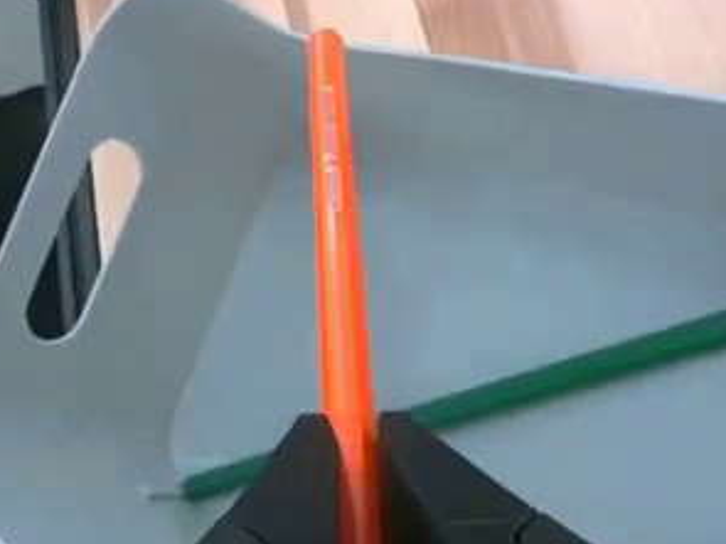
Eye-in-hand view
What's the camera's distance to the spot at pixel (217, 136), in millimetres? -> 233 millimetres.
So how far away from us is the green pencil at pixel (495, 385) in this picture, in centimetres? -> 20.9 centimetres.
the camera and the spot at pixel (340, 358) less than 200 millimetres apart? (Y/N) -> Y.
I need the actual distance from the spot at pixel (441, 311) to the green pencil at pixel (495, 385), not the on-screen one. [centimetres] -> 2.7 centimetres.
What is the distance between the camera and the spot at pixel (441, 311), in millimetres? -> 225 millimetres.
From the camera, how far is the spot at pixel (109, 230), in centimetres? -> 30.0 centimetres.
